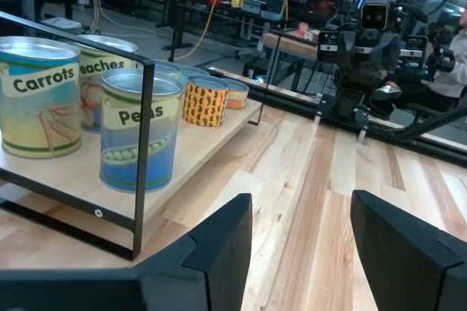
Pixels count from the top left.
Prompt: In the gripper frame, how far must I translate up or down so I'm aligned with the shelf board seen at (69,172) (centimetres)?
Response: Go 6.9 cm down.

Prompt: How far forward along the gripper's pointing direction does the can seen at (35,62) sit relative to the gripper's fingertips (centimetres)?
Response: Approx. 18.6 cm.

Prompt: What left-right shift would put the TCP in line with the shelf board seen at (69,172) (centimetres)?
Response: Probably 20.2 cm to the left.

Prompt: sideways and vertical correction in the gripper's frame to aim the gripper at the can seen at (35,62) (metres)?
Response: Move the gripper 0.212 m to the left and 0.032 m up.

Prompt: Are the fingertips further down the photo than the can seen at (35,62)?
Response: Yes.

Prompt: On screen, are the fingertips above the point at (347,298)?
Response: Yes.

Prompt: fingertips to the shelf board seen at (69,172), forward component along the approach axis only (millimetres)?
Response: It's 182 mm.

